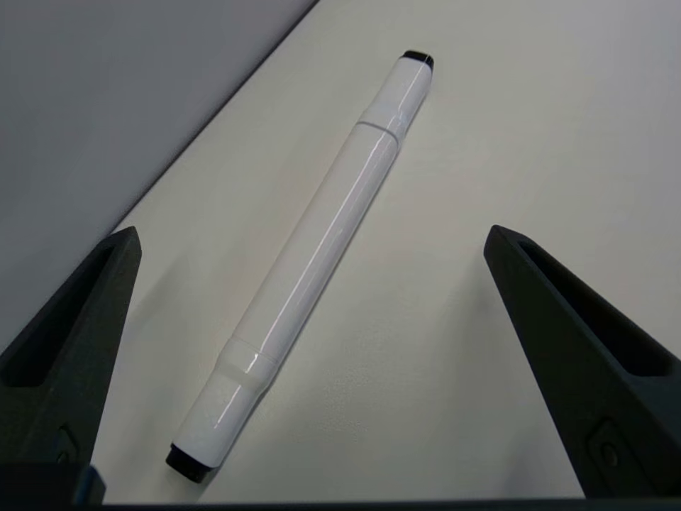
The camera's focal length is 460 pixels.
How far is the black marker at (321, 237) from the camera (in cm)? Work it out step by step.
Physical span: about 15.8 cm
Opposite edges: (184, 475), (427, 55)
Span in pixels = sqrt((427 - 184)^2 + (475 - 55)^2) = 485 px
Distance = focal length * physical span / span in pixels = 460 * 15.8 / 485 = 15.0 cm
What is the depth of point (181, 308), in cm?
15.2
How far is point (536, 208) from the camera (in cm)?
15.3
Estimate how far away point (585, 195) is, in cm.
15.3
